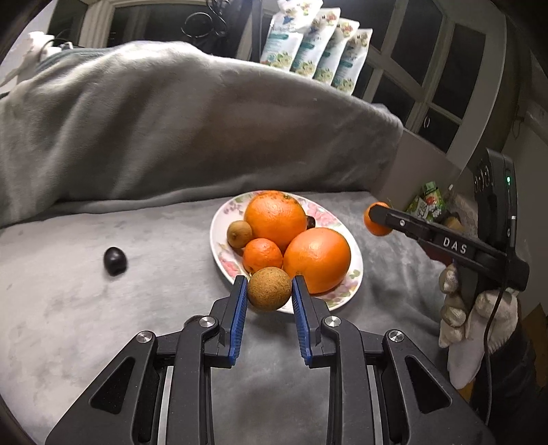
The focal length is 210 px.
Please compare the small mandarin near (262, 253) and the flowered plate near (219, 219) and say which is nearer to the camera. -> small mandarin
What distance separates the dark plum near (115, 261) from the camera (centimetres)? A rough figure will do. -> 16
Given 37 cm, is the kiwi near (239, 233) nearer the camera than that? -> Yep
